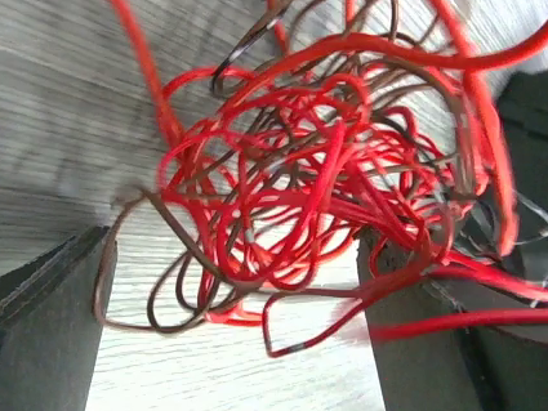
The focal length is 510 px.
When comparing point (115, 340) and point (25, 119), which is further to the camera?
point (115, 340)

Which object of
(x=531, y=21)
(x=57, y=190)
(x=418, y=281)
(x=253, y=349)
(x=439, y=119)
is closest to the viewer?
(x=418, y=281)

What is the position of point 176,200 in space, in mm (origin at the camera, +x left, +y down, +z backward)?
(30, -2, -151)

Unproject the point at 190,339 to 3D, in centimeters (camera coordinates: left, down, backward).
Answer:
(3.5, 5.5, -20.9)

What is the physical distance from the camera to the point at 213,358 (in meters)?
0.228

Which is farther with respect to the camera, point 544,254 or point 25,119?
point 544,254

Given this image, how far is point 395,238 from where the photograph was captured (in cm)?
12.8

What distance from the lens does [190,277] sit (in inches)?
7.49

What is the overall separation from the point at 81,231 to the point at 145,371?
0.076 metres

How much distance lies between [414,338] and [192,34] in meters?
0.099

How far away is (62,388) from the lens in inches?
4.17

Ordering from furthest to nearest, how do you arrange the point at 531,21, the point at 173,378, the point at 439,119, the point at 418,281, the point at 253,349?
the point at 531,21 > the point at 439,119 > the point at 253,349 > the point at 173,378 > the point at 418,281

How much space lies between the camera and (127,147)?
0.470 feet

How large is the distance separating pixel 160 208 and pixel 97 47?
5.4cm

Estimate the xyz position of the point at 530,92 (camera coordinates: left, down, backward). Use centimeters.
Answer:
(-17.1, -7.6, -34.1)

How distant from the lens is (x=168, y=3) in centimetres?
13.2

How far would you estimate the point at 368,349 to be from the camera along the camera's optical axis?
1.243 ft

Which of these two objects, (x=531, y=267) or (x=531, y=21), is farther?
(x=531, y=21)

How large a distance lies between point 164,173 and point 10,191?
4.5 cm

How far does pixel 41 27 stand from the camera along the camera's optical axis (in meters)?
0.111

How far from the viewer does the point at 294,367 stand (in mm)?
297

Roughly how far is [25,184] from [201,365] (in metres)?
0.127

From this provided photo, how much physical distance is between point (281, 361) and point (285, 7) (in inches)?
7.56
